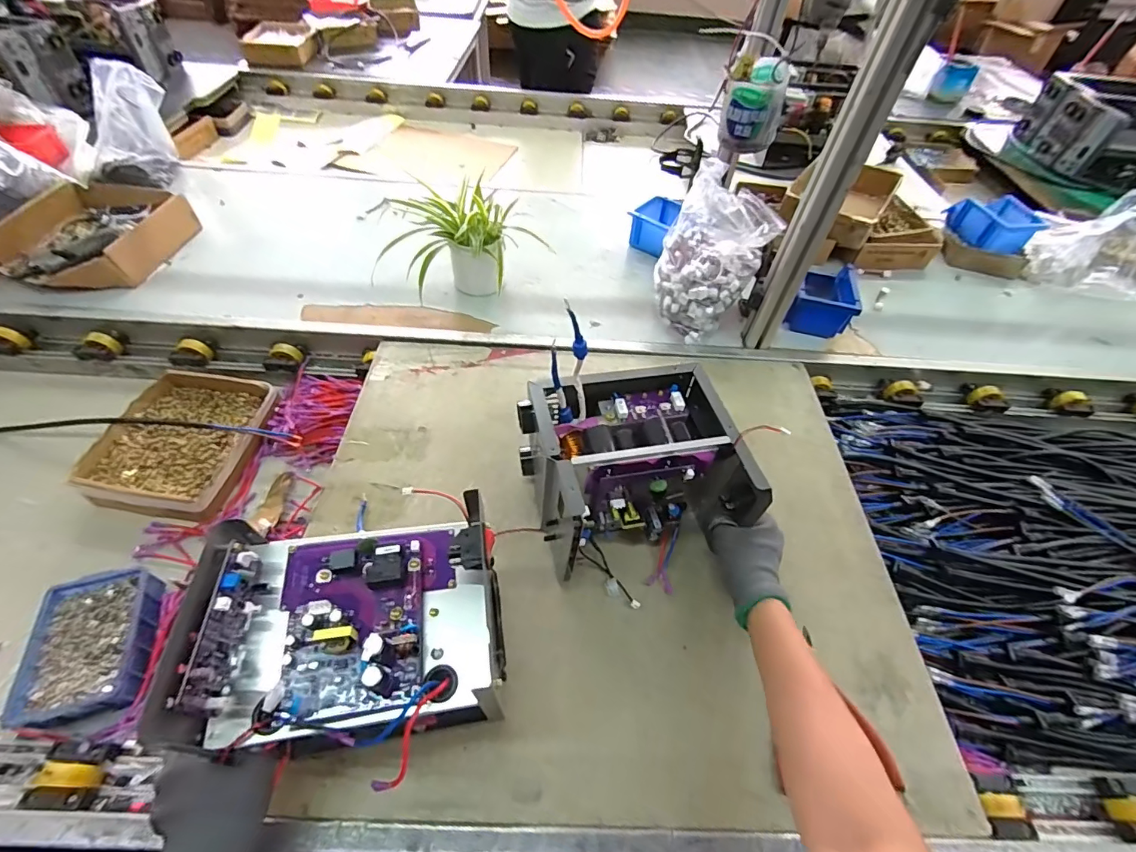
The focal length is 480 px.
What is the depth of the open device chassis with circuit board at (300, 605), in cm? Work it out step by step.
Edge pixels: (146, 697), (506, 652)
Actual size ≈ 28.2 cm
Apparent size = √((506 − 146)² + (697 − 652)²) = 363 px
Distance = focal length × actual size ÷ apparent size = 480 × 28.2 ÷ 363 = 37.3 cm
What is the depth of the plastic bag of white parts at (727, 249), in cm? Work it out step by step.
Edge pixels: (753, 193), (677, 332)
Actual size ≈ 25.8 cm
Apparent size = √((753 − 677)² + (332 − 193)²) = 158 px
Distance = focal length × actual size ÷ apparent size = 480 × 25.8 ÷ 158 = 78.4 cm
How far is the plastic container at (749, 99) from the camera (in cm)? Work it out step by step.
Edge pixels: (762, 56), (744, 154)
Actual size ≈ 10.7 cm
Apparent size = √((762 − 744)² + (154 − 56)²) = 100 px
Distance = focal length × actual size ÷ apparent size = 480 × 10.7 ÷ 100 = 51.4 cm
